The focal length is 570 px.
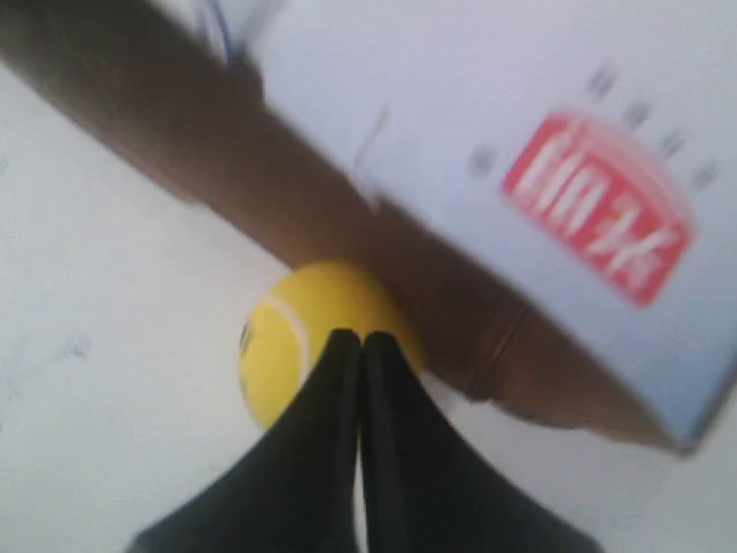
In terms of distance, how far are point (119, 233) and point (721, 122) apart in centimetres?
19.6

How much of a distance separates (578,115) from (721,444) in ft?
0.650

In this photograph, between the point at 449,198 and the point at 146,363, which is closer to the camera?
the point at 449,198

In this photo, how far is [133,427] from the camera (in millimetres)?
209

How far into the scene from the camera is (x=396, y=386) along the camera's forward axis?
0.100 m

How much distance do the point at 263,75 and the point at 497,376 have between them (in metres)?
0.165

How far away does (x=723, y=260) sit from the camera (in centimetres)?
9.5

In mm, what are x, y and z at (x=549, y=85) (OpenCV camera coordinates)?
(30, -31, 92)

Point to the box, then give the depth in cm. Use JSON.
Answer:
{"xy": [462, 137], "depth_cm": 9.0}

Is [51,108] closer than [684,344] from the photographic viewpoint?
No

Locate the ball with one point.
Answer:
(279, 347)

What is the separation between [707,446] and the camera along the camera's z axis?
23.2 centimetres

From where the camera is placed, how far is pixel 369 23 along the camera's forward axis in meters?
0.088

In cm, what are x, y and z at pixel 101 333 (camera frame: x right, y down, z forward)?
(-9.8, 2.1, 21.2)

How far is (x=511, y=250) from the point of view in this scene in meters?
0.090

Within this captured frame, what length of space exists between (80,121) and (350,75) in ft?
0.561

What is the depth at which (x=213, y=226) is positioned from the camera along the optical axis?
8.72 inches

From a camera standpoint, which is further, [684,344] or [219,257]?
[219,257]

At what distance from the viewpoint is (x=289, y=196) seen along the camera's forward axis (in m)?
0.223
